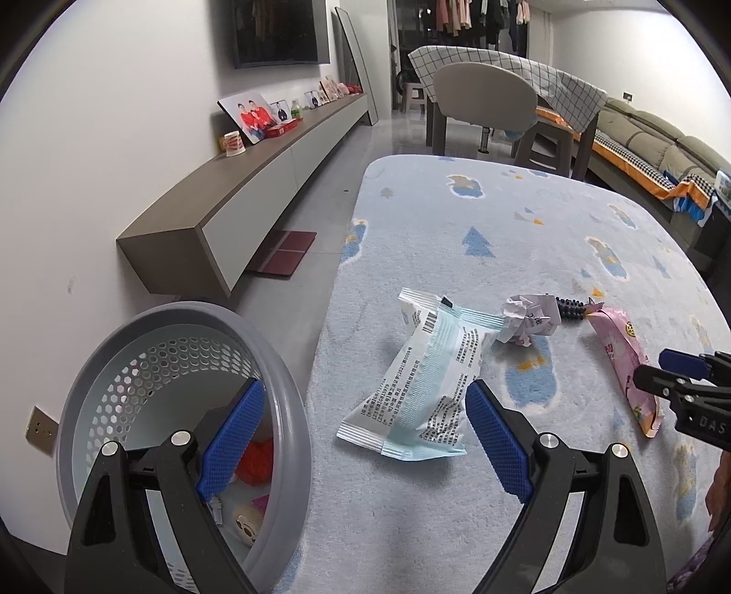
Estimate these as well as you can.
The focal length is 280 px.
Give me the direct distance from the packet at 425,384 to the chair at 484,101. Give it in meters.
Roughly 0.946 metres
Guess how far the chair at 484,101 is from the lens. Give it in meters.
Roughly 0.669 metres
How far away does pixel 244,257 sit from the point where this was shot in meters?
Roughly 0.660 metres
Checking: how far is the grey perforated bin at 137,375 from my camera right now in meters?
Roughly 0.222 metres
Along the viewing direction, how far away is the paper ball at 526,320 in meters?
Roughly 0.178 metres
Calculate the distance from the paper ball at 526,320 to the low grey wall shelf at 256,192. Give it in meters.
Roughly 0.714 metres
